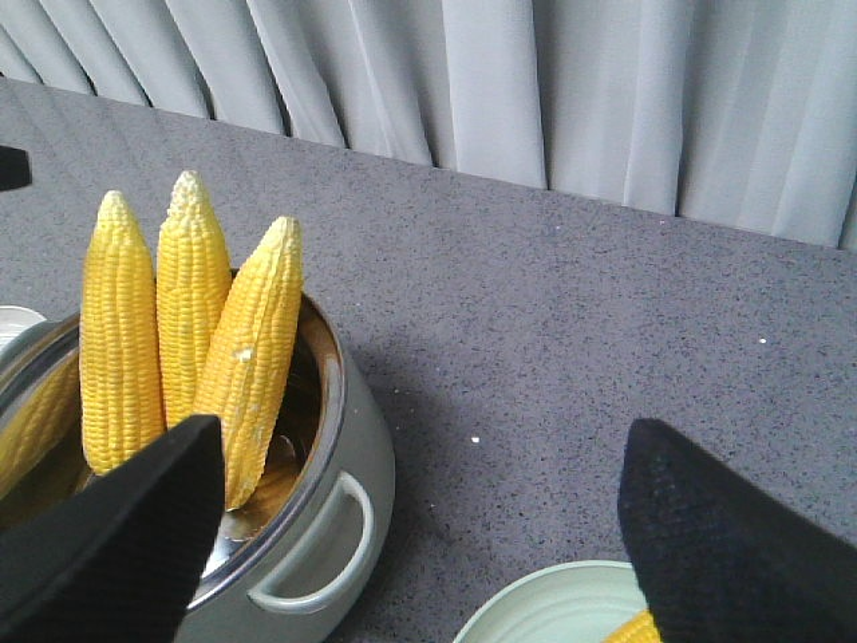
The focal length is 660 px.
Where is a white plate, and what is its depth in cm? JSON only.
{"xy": [572, 602], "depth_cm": 38.1}
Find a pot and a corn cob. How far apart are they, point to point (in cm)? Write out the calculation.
Pot: pixel (292, 556), depth ~ 31.6 cm
Corn cob: pixel (194, 277), depth ~ 39.3 cm
Gap in the image plane ~ 15.4 cm
Depth gap = 39.3 - 31.6 = 7.7 cm
Total distance = sqrt(gap in the image plane**2 + depth gap**2) = sqrt(15.4**2 + 7.7**2) = 17.2 cm
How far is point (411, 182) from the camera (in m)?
0.70
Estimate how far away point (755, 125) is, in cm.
51.5
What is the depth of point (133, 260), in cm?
40.5
